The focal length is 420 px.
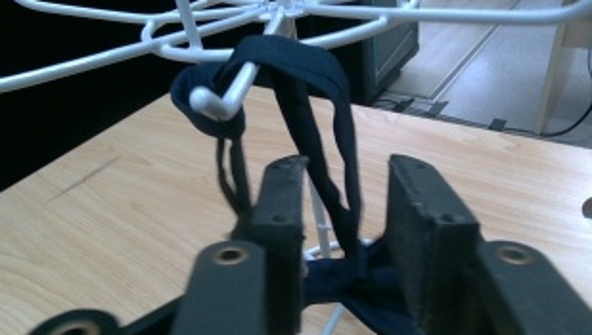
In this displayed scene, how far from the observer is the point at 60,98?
1.01 meters

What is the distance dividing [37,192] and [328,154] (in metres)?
0.31

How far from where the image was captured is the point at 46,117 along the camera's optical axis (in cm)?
99.7

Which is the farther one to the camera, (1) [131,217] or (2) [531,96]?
(2) [531,96]

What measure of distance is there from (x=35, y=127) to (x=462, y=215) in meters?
1.11

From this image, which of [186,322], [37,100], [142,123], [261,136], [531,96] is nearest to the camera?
[186,322]

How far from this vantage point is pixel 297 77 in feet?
0.34

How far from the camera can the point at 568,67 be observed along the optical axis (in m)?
1.42

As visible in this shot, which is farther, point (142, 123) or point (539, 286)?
point (142, 123)

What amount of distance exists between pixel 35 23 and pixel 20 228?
27.85 inches

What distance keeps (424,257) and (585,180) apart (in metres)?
0.34

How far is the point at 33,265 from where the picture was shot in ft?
1.19

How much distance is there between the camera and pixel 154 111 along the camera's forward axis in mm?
562

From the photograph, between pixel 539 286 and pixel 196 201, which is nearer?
pixel 539 286

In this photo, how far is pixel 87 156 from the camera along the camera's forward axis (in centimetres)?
49.7

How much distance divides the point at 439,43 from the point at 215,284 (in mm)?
2314

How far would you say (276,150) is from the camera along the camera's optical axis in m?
0.44

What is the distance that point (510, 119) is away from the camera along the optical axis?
1496 mm

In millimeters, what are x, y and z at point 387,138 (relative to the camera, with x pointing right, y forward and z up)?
(96, 428, 30)

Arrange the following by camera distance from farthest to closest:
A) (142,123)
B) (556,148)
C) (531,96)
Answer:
1. (531,96)
2. (142,123)
3. (556,148)

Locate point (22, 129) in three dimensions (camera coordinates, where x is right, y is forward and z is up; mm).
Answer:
(-611, 953, 86)

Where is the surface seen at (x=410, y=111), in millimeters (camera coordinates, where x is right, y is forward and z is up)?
(460, 1644, 222)

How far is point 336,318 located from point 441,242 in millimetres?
191
